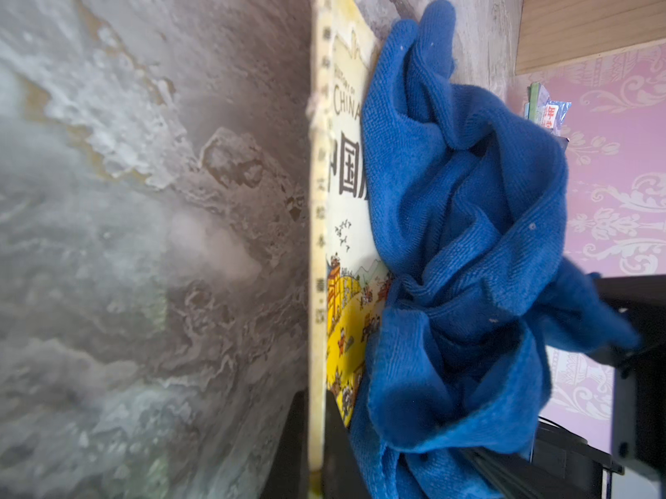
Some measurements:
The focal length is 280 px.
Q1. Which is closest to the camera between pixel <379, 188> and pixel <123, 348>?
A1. pixel <123, 348>

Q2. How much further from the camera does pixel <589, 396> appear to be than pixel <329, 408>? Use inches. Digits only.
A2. 20.4

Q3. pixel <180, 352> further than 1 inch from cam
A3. Yes

